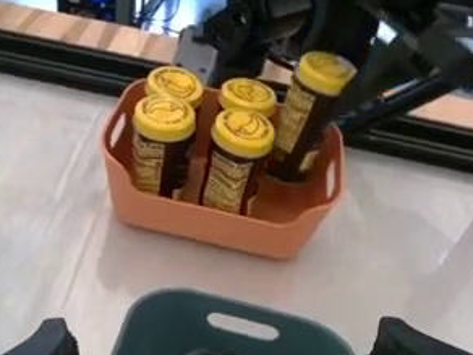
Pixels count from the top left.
<question>How long is the yellow-lidded spice jar at 243,130 physically? (in mm)</question>
<answer>In real life, the yellow-lidded spice jar at 243,130 is about 84 millimeters long.</answer>
<question>Determine whether the yellow-lidded spice jar at 243,130 is narrower than 60 millimeters. True or false?</question>
<answer>true</answer>
<question>Need depth of the yellow-lidded spice jar at 243,130 from the camera. (in mm)</question>
<answer>The distance between the camera and the yellow-lidded spice jar at 243,130 comes out to 411 millimeters.</answer>
